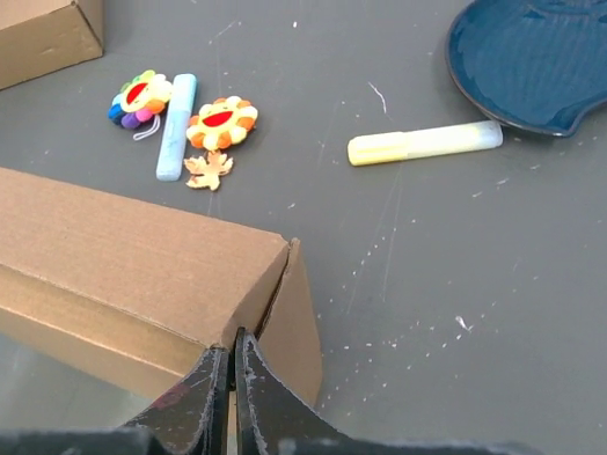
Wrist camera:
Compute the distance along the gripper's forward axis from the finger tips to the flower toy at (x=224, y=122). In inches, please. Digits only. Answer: 11.5
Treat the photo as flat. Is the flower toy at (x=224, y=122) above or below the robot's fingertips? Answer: above
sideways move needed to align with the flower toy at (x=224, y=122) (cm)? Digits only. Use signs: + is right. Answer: -1.5
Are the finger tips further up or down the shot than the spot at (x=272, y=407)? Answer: up
